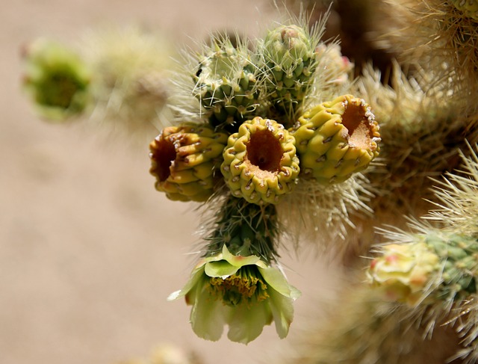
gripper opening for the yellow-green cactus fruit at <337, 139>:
2.2cm.
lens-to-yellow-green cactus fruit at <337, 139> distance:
21.4cm.
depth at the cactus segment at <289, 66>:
22.4cm.
